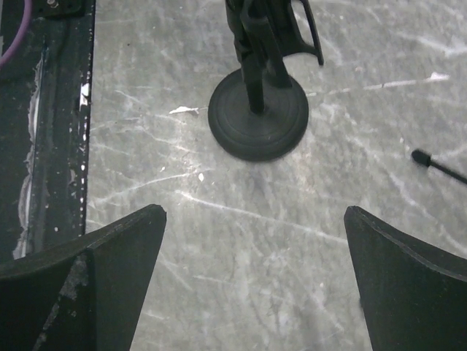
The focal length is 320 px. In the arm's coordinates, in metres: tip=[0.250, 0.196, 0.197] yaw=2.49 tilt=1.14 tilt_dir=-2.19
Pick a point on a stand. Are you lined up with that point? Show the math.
Stand: at (259, 111)
Where the gripper would land, going straight down: (272, 240)
Gap right in the image ≈ -0.013 m
Gap up in the image ≈ 0.137 m
Image right, in the arm's axes = (cos(yaw), sin(yaw)) = (cos(2.49), sin(2.49)) = (-0.795, 0.606)
Image up, in the arm's axes = (-sin(yaw), cos(yaw)) = (-0.606, -0.795)
Move = gap right × image right + gap up × image up = -0.013 × (-0.795, 0.606) + 0.137 × (-0.606, -0.795) = (-0.073, -0.117) m
Goal = tip + move = (0.250, 0.196) + (-0.073, -0.117) = (0.177, 0.079) m
Distance to move = √((-0.073)² + (-0.117)²) = 0.138 m
Lined up (within 0.02 m)? 0.138 ≥ 0.02, so no
